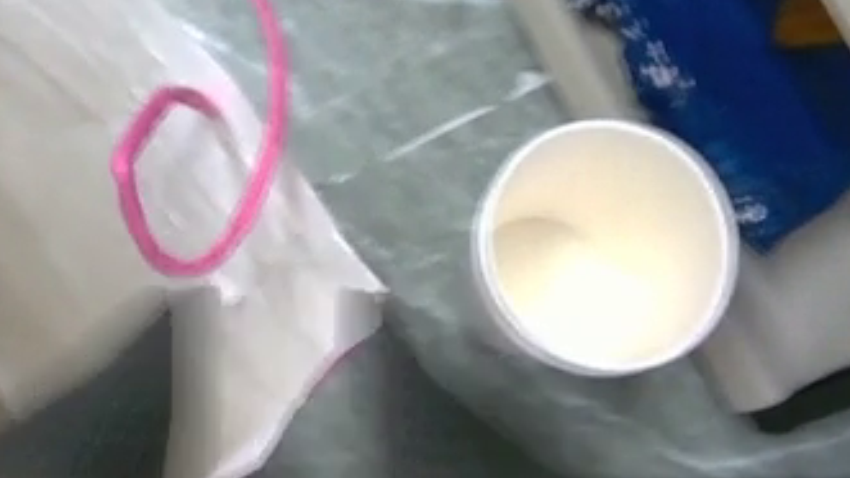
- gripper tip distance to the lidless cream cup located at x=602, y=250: 23 cm
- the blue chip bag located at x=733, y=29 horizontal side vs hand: right
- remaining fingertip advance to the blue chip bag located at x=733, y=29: 25 cm
